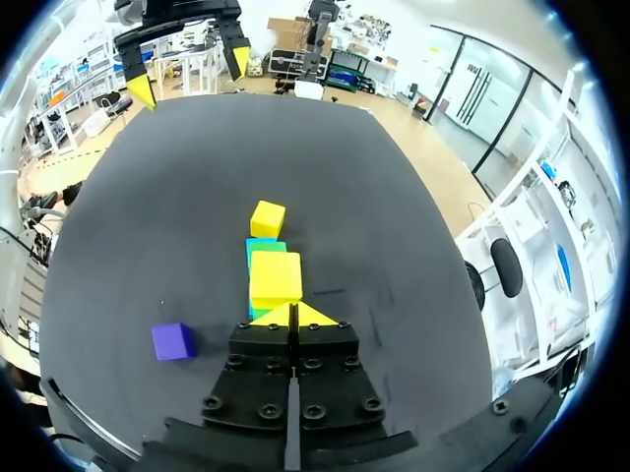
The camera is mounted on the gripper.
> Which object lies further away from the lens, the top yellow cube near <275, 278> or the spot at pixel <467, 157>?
spot at pixel <467, 157>
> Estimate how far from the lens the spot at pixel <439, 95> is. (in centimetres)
278.1
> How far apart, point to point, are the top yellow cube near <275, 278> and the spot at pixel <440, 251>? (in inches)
11.3
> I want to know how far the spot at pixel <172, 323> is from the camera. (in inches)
6.2
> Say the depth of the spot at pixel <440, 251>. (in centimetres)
28.0
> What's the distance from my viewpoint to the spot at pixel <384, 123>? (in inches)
93.7
